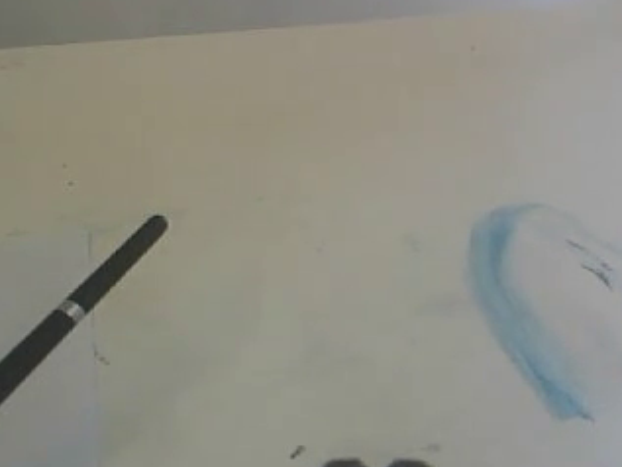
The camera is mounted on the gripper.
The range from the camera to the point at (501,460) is 13.2 inches.
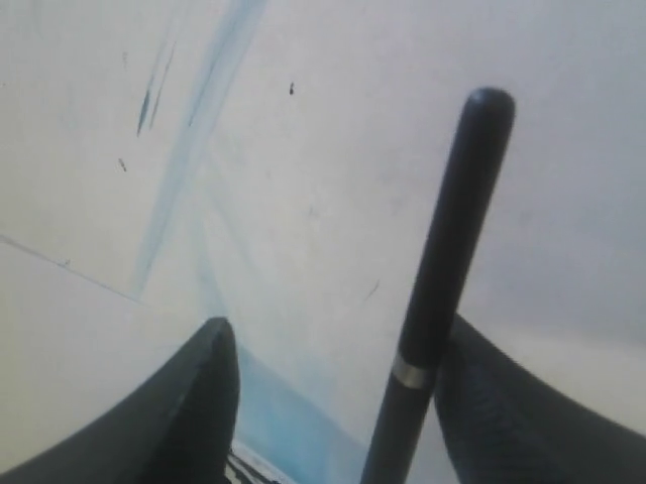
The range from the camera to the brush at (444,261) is 3.6 inches.
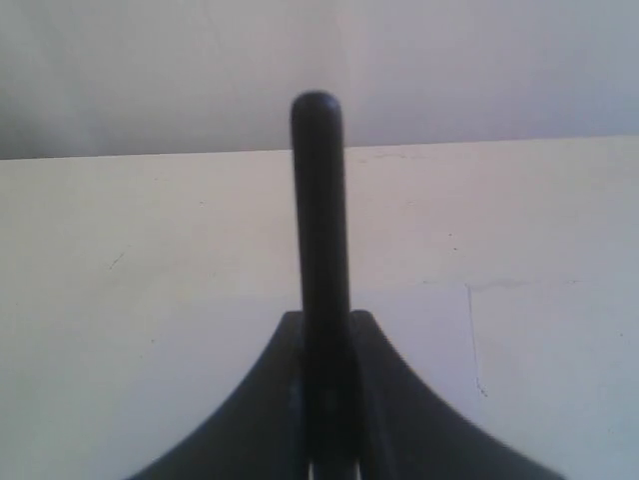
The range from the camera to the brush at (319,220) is 3.5 inches.
